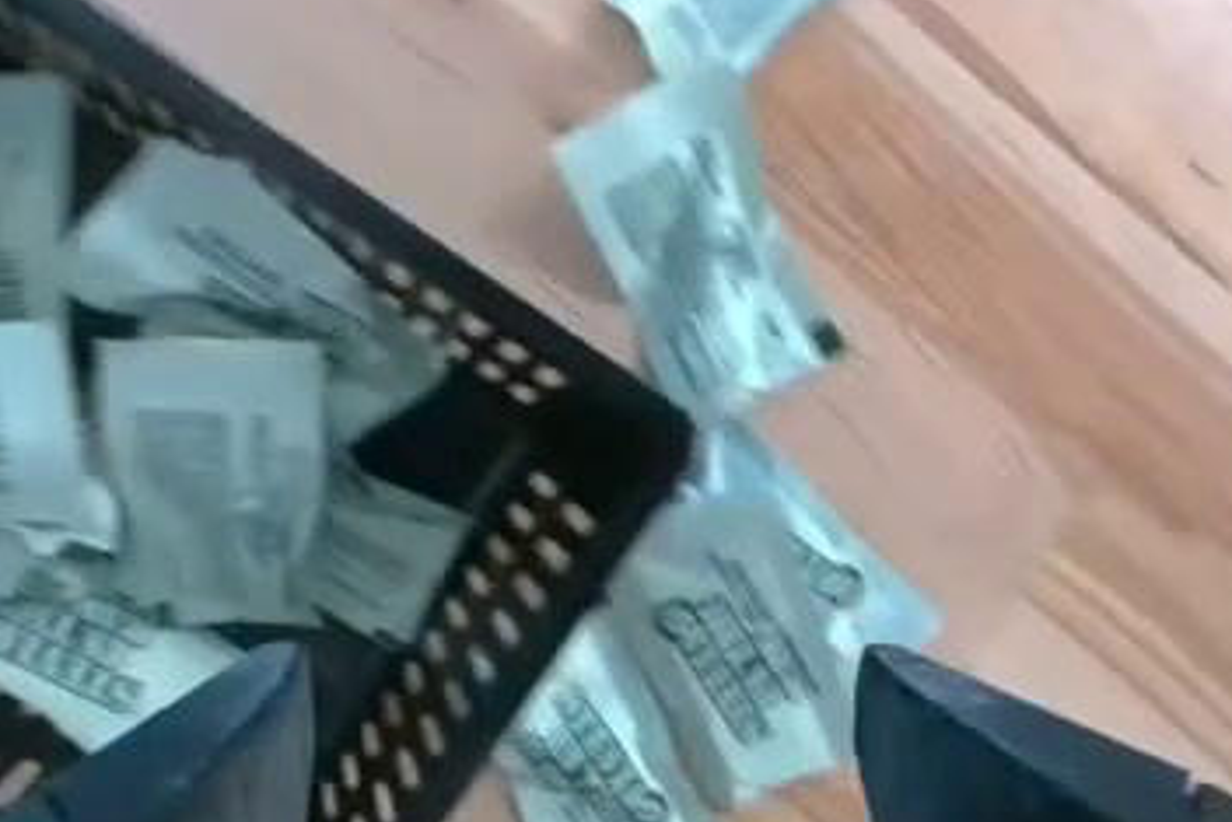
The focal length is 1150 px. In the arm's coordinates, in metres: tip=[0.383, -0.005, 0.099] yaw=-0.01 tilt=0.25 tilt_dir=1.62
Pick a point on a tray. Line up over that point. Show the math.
Tray: at (526, 603)
Spot straight below the gripper: (567, 572)
Error right in the picture ≈ -0.006 m
Error up in the picture ≈ -0.006 m
Picture right, in the arm's axes = (cos(yaw), sin(yaw)) = (cos(-0.01), sin(-0.01)) = (1.000, -0.010)
Picture up, in the arm's axes = (-sin(yaw), cos(yaw)) = (0.010, 1.000)
Move = error right × picture right + error up × picture up = -0.006 × (1.000, -0.010) + (-0.006) × (0.010, 1.000) = (-0.006, -0.006) m
Target = tip + move = (0.383, -0.005) + (-0.006, -0.006) = (0.377, -0.011) m
Length of the move = √((-0.006)² + (-0.006)²) = 0.008 m
Lined up before moving (within 0.02 m)? 0.008 < 0.02, so yes
